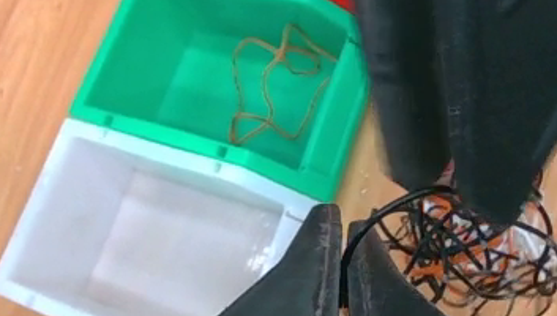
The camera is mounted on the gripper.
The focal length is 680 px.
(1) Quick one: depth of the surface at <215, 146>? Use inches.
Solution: around 16.5 in
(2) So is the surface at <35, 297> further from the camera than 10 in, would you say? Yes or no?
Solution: yes
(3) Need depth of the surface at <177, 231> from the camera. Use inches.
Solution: around 19.7 in
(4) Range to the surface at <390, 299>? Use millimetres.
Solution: around 96 mm
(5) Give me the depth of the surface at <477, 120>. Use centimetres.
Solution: around 10.3 cm
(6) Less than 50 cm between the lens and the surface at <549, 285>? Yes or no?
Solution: yes
